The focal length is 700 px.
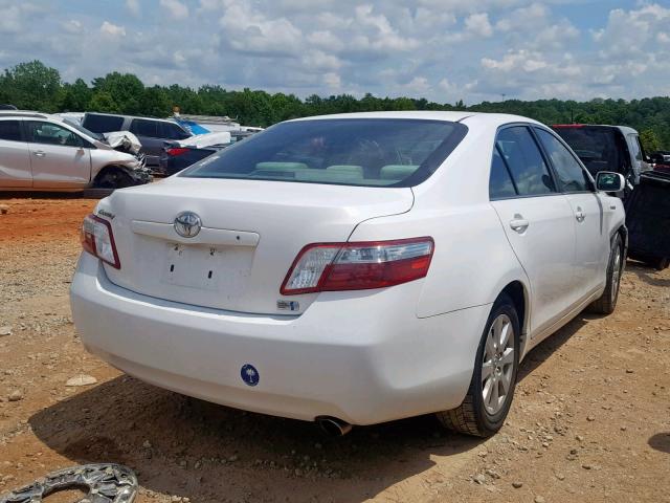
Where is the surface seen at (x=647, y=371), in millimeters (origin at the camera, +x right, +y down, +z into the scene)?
(2090, 802, 4656)

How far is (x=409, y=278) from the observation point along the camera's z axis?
275 cm

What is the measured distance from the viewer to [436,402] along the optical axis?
9.76ft

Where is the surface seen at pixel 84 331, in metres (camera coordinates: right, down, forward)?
(-1.17, 0.37, 3.25)

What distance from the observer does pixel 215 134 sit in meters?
20.4

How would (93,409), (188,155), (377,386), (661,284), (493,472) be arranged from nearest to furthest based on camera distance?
(377,386) → (493,472) → (93,409) → (661,284) → (188,155)

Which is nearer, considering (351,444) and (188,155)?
(351,444)

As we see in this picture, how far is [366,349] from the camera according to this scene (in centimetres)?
262

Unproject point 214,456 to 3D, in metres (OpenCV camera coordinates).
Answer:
(-0.57, 0.96, 3.28)

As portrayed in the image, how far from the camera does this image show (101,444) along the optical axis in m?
3.39

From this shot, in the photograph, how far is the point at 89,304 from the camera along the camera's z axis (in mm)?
3184

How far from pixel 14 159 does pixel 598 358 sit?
1131cm

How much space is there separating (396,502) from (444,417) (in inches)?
21.9

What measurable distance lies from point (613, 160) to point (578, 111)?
2232cm

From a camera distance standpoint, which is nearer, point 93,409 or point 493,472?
point 493,472

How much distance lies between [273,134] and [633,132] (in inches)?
347

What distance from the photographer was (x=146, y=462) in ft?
10.6

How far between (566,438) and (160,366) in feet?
6.81

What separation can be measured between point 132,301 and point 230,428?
931 mm

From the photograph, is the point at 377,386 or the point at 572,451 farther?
the point at 572,451

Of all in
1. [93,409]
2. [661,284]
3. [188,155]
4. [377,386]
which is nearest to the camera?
[377,386]

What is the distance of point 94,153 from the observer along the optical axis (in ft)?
44.8

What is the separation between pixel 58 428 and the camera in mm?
3574
